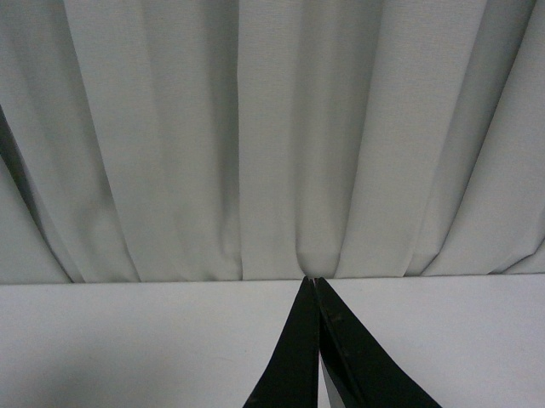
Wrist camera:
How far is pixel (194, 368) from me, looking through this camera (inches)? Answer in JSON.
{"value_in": 14.2}
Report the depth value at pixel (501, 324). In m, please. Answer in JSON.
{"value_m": 0.404}
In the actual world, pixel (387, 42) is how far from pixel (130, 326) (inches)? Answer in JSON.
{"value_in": 16.0}
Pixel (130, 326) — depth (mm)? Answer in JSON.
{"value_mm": 406}
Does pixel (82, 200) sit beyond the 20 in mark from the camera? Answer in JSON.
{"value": false}
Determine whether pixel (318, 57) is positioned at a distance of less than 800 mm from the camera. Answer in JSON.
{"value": true}
